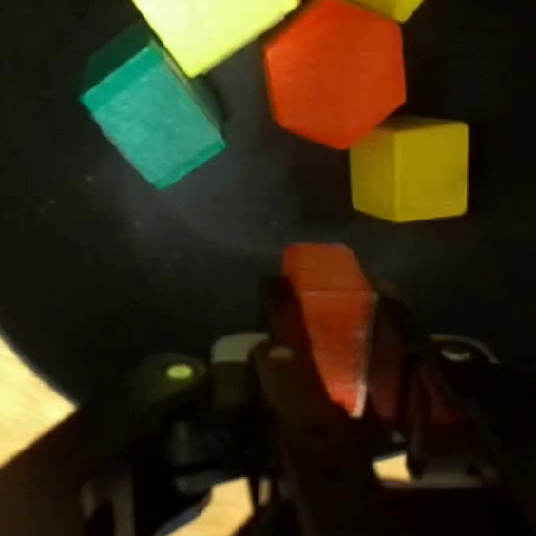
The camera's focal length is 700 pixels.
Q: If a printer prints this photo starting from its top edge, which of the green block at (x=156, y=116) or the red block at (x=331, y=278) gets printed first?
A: the green block
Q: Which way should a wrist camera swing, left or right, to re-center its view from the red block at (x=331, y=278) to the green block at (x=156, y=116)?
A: left
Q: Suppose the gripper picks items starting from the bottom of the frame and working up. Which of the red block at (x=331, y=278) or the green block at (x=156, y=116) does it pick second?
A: the green block
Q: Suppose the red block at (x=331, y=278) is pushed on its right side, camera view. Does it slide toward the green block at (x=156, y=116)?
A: yes
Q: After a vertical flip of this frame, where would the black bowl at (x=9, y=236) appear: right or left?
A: left
